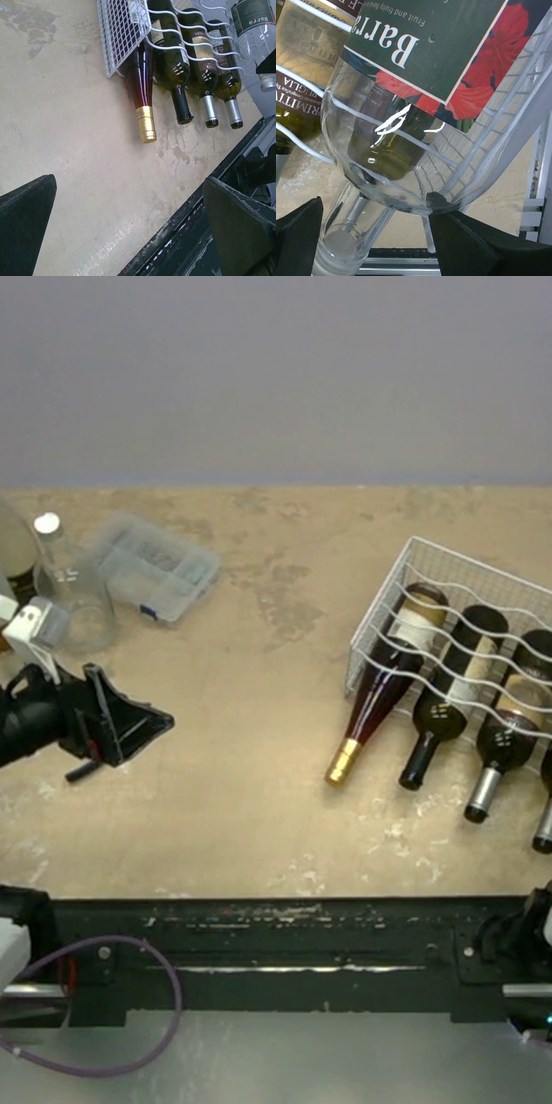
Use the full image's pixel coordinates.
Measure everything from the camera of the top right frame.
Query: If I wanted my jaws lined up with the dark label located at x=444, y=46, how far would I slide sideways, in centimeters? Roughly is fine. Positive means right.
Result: 2
